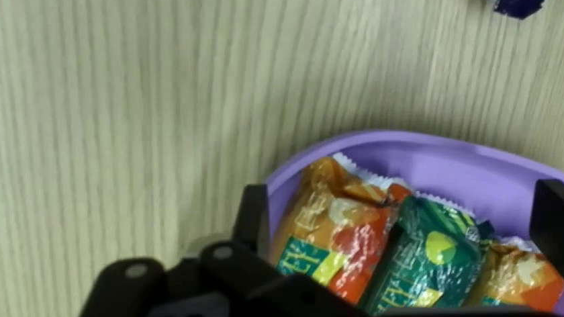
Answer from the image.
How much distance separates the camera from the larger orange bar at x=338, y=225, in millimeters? Maybe 187 millimeters.
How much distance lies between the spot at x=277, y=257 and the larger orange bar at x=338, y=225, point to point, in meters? They're about 0.027 meters apart.
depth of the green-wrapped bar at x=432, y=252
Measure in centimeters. Maybe 19.7 centimeters.
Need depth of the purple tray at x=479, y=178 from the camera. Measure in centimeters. It's 21.9 centimeters away.
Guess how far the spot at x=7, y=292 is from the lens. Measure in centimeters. Around 20.7 centimeters.
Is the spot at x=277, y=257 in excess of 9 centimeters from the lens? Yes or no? Yes
